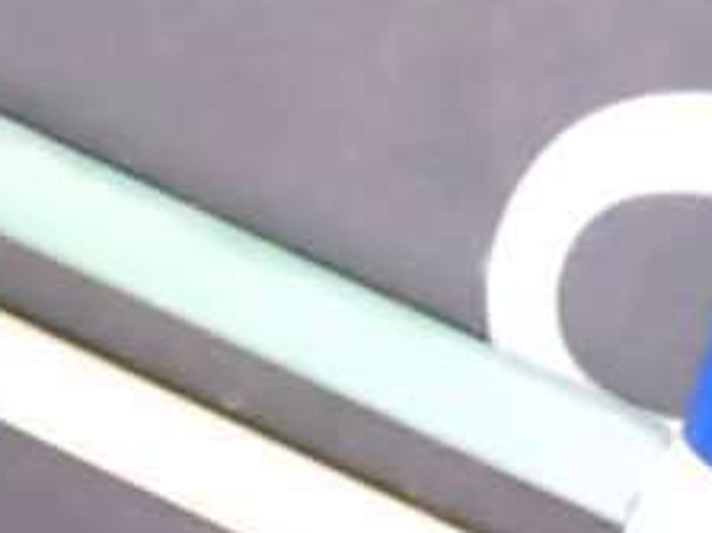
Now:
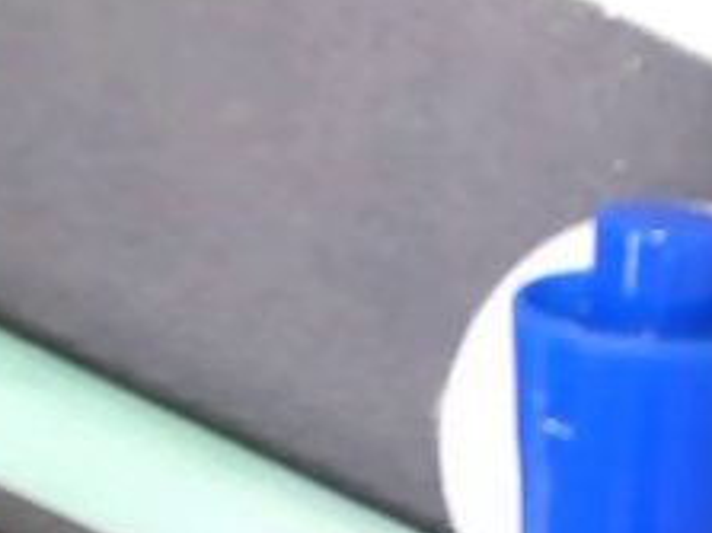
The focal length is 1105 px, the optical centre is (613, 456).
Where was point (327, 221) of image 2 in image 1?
[403, 113]
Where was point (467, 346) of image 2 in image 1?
[511, 208]
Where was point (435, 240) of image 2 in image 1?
[485, 127]
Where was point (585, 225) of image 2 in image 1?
[601, 111]
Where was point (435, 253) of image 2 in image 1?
[485, 137]
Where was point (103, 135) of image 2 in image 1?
[239, 49]
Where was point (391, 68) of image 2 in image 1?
out of view
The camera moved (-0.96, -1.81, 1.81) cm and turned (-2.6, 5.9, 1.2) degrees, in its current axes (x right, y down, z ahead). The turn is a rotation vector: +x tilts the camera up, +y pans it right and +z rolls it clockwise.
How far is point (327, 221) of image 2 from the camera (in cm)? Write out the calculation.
In image 1: (403, 113)
Lens distortion: small
Corrected for the turn = (403, 113) rotated by (2.6, -5.9, -1.2) degrees = (270, 53)
Disparity in y = 53 - 221 = -168 px
Pixels from centre = 53 - 456 = -403 px
Depth = (focal length * move down - pixels from centre * move ahead) / disparity = (1105 * (-1.81) - (-403) * 1.81) / (-168) = (-2000.05 - (-729.43)) / (-168) = -1270.62 / (-168) = 7.6 cm
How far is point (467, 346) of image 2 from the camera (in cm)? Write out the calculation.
In image 1: (511, 208)
Lens distortion: small
Corrected for the turn = (511, 208) rotated by (2.6, -5.9, -1.2) degrees = (387, 154)
Disparity in y = 154 - 346 = -192 px
Pixels from centre = 154 - 456 = -302 px
Depth = (focal length * move down - pixels from centre * move ahead) / disparity = (1105 * (-1.81) - (-302) * 1.81) / (-192) = (-2000.05 - (-546.62)) / (-192) = -1453.43 / (-192) = 7.6 cm
